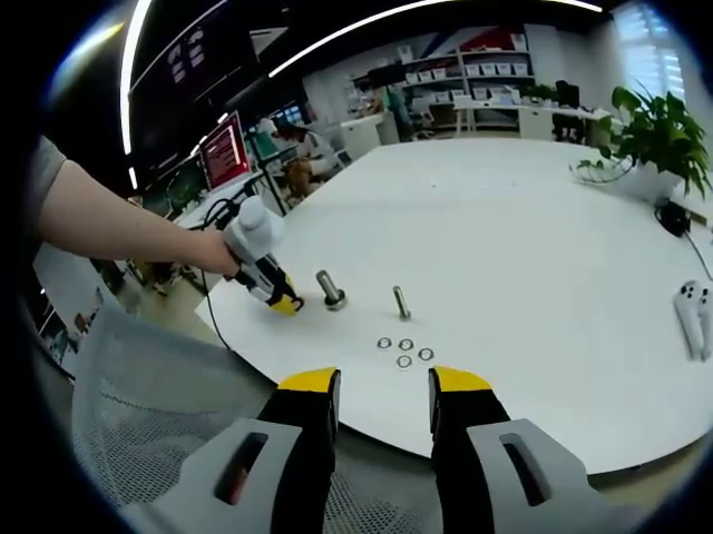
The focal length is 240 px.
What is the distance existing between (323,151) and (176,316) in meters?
2.59

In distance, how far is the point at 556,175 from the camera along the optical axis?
19.99 inches

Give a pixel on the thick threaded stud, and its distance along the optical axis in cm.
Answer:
[330,289], 35.5 cm

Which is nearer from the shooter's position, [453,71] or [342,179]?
[342,179]

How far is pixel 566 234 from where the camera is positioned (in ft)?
1.11

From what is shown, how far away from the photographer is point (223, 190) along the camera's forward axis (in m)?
0.76

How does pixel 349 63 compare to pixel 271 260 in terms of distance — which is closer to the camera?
pixel 271 260

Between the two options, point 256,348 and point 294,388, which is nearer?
point 294,388

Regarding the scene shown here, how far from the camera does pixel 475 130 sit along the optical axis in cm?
396.0

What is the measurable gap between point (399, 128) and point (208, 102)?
406.3 cm

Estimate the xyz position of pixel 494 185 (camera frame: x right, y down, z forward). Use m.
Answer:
(0.319, -0.215, 0.544)

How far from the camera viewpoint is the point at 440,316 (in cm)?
30.7

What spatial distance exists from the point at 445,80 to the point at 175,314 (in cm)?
657.6

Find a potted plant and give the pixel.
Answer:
[657, 139]

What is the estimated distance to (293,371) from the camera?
303mm

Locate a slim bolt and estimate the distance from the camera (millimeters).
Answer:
(401, 303), 301 millimeters

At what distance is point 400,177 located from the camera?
0.74 meters

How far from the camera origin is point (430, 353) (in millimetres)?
270

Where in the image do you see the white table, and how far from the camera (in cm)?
[535,278], 29.7 cm

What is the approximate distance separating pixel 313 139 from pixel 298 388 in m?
2.84

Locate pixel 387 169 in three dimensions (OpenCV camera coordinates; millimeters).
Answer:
(50, -369, 848)
